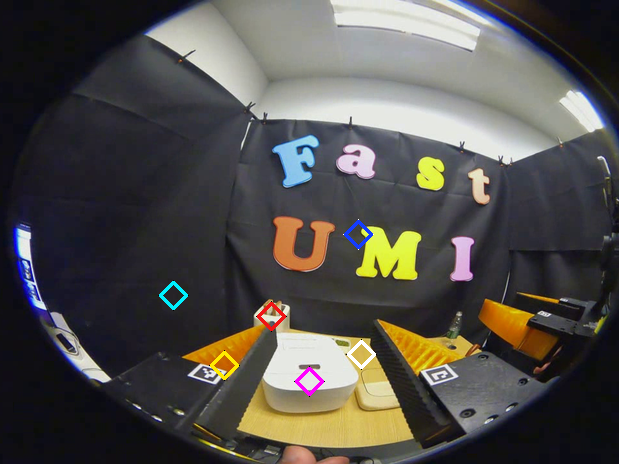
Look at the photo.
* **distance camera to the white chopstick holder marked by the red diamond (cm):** 69.5
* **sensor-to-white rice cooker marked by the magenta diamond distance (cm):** 31.7
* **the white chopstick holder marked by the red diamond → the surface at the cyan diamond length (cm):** 44.0
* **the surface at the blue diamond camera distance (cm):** 101.2
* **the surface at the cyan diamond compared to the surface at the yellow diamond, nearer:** surface at the yellow diamond
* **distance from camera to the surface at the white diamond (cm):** 68.2
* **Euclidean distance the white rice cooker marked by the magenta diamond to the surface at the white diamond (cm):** 47.4
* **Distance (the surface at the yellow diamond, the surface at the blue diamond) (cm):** 97.8
